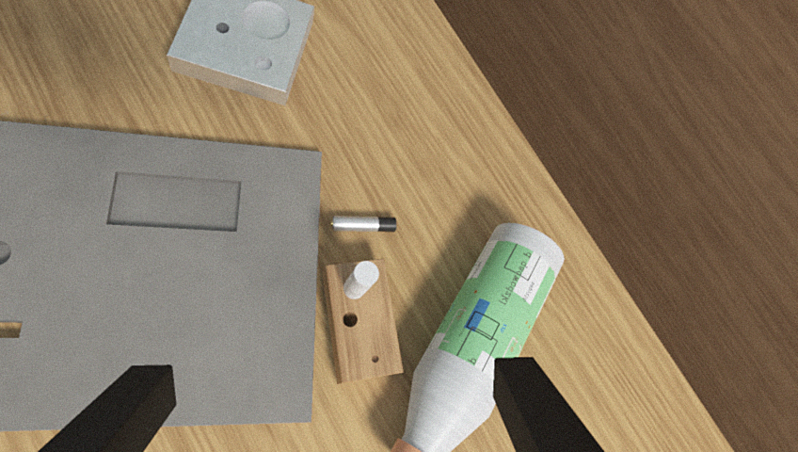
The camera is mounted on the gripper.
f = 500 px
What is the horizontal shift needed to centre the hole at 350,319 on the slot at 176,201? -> approx. 13.3 cm
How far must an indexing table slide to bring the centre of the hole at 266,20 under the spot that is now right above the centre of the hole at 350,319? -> approx. 22.5 cm
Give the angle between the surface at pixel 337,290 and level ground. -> approx. 0°
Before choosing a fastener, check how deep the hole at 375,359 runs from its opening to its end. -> approx. 0.3 cm
